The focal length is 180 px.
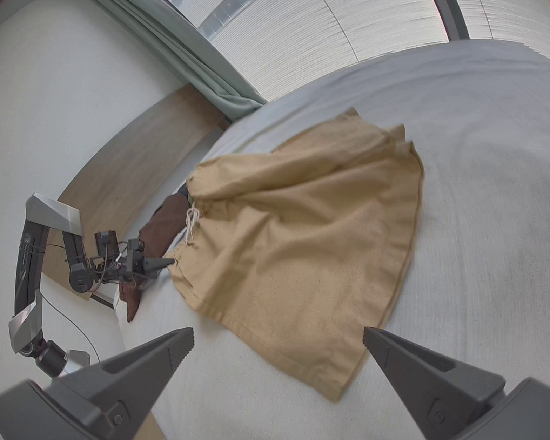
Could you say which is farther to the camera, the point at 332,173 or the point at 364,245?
the point at 332,173

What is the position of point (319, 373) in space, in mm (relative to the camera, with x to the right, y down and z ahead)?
(34, 114, 106)

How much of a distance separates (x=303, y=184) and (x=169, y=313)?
31.8 centimetres

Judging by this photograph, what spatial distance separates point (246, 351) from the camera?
0.503ft

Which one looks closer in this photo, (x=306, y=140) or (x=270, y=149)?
(x=306, y=140)

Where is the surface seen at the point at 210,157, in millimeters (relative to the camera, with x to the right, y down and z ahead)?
(-329, -326, 897)

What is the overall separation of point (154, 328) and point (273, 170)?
36.7 cm

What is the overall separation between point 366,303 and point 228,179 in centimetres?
30.8

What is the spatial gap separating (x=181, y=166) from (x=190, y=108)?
1.498 ft

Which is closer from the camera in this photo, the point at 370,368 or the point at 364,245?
the point at 370,368

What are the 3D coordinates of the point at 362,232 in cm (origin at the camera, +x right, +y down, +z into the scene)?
(8.4, 1.1, 16.2)

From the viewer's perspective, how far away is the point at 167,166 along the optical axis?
98.1cm

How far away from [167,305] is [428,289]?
15.54 inches

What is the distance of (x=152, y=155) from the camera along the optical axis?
0.916m

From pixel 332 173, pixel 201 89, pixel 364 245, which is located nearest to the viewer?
pixel 364 245

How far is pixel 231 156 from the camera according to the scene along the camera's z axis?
42.7cm

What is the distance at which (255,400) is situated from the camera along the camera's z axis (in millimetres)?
113

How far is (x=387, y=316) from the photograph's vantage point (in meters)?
0.108

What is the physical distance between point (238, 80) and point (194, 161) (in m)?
0.618

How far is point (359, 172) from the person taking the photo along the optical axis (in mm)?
183

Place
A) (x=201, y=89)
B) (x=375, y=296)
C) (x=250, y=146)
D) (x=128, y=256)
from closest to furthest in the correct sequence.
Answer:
(x=375, y=296)
(x=128, y=256)
(x=250, y=146)
(x=201, y=89)

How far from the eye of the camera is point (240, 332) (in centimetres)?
17.1

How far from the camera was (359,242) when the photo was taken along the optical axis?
160mm
